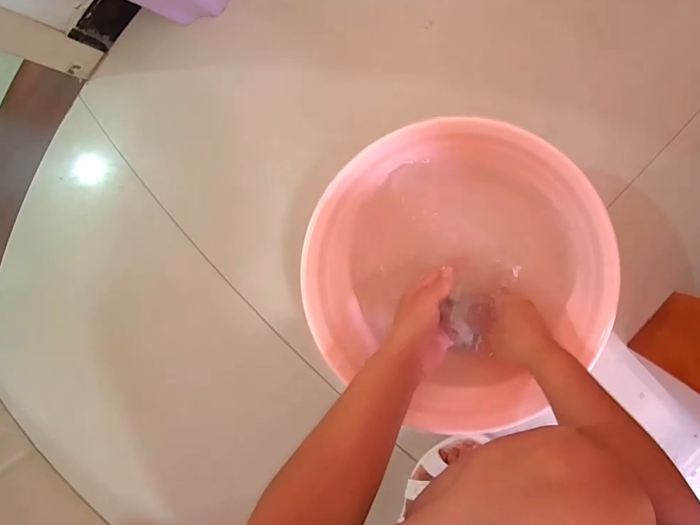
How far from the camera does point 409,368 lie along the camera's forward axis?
38.3cm

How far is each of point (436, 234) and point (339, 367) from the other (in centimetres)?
18.0

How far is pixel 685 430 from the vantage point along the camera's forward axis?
45.1cm

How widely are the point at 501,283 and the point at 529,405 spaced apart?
140 mm

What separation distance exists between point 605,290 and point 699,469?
0.39m

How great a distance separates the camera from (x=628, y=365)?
468mm

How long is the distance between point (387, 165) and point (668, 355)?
36.8 cm

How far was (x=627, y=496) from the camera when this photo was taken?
0.17m

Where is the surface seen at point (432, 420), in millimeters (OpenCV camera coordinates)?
(83, 164, 429)

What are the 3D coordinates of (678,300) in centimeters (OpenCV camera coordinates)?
(39.5, 3.8, 42.2)

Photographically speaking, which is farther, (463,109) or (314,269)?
(463,109)

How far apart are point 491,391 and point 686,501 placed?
271 millimetres

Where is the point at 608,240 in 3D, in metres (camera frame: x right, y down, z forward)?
(0.251, -0.028, 0.378)

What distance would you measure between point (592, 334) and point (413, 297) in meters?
0.19

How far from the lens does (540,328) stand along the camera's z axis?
38.4 cm

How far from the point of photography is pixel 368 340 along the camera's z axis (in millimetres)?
507

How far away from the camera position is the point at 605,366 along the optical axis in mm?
471

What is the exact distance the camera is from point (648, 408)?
1.503 feet

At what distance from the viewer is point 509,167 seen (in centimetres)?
43.2
